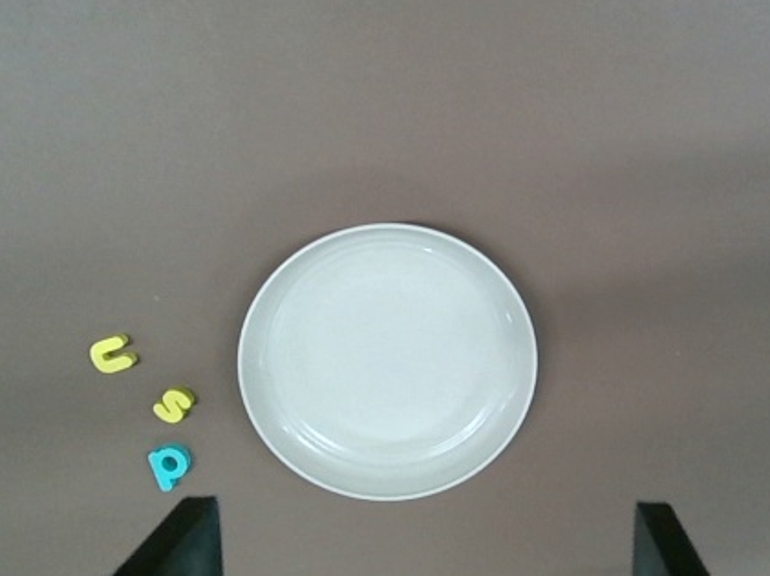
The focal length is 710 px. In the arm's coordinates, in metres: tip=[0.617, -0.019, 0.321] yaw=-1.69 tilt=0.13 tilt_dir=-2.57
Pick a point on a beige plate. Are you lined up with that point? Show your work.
Beige plate: at (390, 362)
Going straight down, the gripper lands at: (420, 250)
Error right in the picture ≈ -0.023 m
Error up in the picture ≈ -0.080 m
Picture right, in the arm's axes = (cos(yaw), sin(yaw)) = (cos(-1.69), sin(-1.69)) = (-0.119, -0.993)
Picture up, in the arm's axes = (-sin(yaw), cos(yaw)) = (0.993, -0.119)
Move = error right × picture right + error up × picture up = -0.023 × (-0.119, -0.993) + (-0.080) × (0.993, -0.119) = (-0.077, 0.032) m
Goal = tip + move = (0.617, -0.019) + (-0.077, 0.032) = (0.540, 0.013) m
Distance to move = √((-0.077)² + 0.032²) = 0.083 m
Lined up (within 0.02 m)? 0.083 ≥ 0.02, so no
